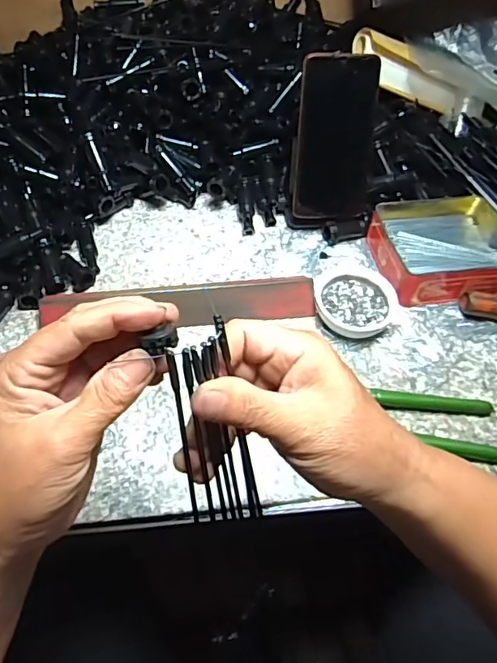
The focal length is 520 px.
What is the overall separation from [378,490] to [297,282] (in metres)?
0.272

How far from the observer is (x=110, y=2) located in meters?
0.602

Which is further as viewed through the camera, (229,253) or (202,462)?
(229,253)

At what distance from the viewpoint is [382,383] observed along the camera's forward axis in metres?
0.486

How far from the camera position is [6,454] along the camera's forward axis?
222 mm

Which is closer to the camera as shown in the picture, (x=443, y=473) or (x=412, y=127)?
(x=443, y=473)

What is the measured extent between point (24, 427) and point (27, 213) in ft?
1.185

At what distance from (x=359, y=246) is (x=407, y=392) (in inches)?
6.81

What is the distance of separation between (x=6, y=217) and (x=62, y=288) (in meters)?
0.101

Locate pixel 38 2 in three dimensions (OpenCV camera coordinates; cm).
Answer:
(-28.1, -44.0, 60.5)

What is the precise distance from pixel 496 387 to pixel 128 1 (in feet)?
2.009

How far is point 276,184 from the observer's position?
0.584m

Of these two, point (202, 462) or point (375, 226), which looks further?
point (375, 226)

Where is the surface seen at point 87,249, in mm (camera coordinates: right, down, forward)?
(-172, -88, 531)

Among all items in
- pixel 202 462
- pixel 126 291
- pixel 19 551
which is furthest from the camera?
pixel 126 291

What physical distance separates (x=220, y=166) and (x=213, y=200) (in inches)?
1.73

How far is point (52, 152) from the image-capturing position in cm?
54.6

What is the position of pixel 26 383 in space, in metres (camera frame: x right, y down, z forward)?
(-0.100, 0.022, 0.232)

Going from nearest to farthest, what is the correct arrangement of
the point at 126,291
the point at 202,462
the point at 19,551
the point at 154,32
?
the point at 19,551
the point at 202,462
the point at 126,291
the point at 154,32

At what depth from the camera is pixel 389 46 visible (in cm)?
60.3

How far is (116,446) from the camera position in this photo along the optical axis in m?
0.436

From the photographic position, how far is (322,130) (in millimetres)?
524

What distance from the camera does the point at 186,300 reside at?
0.521 meters
